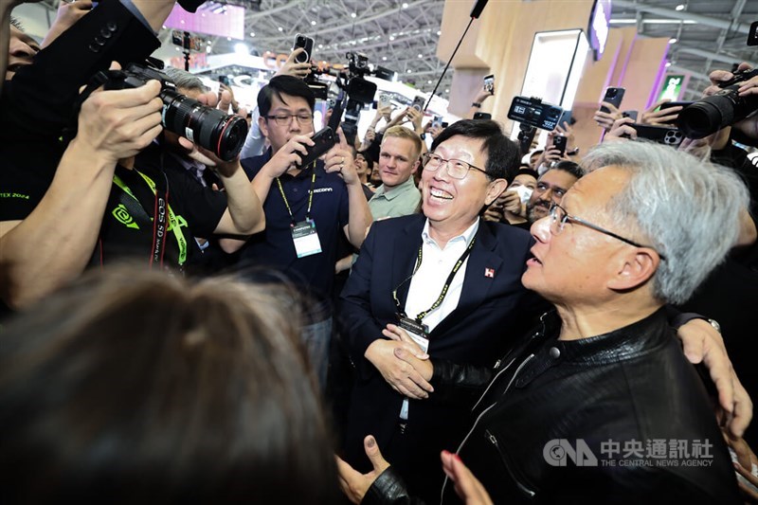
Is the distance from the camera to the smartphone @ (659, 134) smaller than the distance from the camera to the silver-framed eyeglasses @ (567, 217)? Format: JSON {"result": false}
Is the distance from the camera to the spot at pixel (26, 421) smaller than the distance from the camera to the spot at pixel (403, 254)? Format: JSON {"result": true}
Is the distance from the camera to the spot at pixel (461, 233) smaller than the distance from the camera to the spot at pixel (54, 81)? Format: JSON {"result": false}
